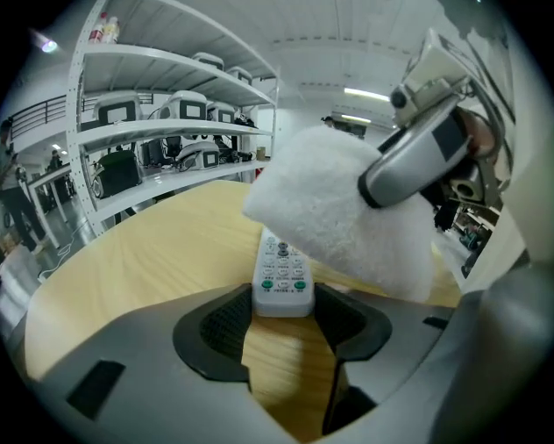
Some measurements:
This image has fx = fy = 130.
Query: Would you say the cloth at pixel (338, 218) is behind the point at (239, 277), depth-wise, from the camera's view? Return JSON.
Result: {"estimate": false}
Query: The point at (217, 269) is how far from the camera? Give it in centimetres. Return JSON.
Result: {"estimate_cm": 13}
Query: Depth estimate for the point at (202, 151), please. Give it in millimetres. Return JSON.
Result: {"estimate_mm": 939}
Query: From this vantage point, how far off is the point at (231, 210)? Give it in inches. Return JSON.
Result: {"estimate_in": 9}
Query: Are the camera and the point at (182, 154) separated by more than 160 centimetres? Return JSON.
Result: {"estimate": false}
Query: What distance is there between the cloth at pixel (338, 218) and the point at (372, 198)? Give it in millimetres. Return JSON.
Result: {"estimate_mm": 21}
